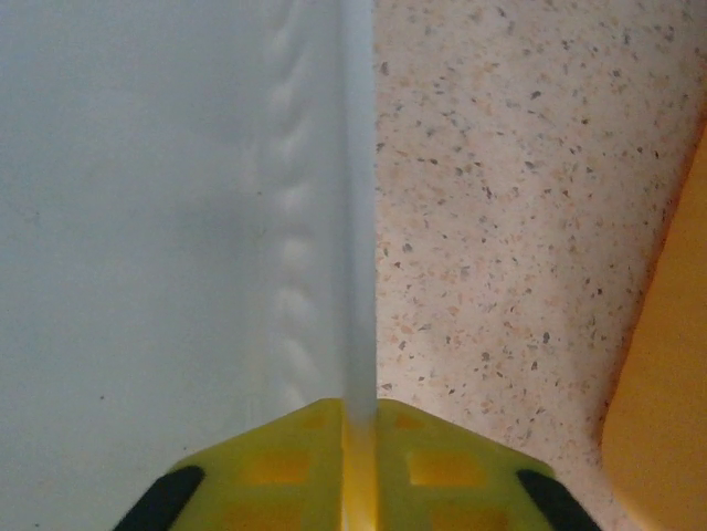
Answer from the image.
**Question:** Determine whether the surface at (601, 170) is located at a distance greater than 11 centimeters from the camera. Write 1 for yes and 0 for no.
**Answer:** 1

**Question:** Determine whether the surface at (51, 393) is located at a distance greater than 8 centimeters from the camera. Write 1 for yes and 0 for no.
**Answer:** 1

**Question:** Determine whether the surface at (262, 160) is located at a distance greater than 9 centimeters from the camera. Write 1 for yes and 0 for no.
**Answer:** 1

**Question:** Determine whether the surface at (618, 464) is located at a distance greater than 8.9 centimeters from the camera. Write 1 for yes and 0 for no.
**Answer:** 1

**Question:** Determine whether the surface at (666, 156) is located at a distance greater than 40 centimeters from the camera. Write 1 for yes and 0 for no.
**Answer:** 0

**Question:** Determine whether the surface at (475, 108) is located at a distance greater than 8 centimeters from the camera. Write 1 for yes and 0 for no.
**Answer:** 1

